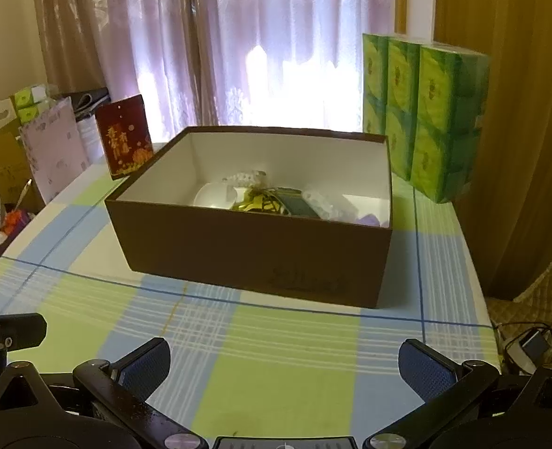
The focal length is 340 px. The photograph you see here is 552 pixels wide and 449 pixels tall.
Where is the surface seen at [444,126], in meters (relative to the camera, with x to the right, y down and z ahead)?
(0.264, -0.161, 0.496)

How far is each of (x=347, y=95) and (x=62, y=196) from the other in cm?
123.1

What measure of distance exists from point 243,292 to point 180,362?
123 millimetres

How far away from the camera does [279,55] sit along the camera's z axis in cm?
144.8

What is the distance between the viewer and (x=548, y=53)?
0.510m

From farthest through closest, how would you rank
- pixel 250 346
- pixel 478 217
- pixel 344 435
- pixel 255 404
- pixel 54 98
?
pixel 54 98, pixel 478 217, pixel 250 346, pixel 255 404, pixel 344 435

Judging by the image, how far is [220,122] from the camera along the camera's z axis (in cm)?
162.4

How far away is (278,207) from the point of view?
533 mm

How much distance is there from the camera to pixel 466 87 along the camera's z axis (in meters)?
0.451

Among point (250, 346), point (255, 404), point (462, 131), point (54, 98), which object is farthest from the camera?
point (54, 98)

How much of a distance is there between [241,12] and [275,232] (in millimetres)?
1395

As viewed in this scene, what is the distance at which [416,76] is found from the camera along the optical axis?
51.8cm

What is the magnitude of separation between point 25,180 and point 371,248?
1.341m

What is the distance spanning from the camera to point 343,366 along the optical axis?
33.9cm

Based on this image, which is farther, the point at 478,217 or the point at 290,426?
the point at 478,217

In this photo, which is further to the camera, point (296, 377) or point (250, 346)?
point (250, 346)

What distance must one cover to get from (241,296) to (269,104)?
4.348 ft

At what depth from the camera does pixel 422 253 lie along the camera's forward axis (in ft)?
1.557

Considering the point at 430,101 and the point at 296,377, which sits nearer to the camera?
the point at 296,377

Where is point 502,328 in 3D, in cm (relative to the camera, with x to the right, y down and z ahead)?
(54.3, 23.6, 68.5)

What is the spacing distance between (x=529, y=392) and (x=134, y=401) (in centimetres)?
9.2

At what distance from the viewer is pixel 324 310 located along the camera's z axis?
404 mm

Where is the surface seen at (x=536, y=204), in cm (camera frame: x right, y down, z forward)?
(66.2, -6.8, 71.7)
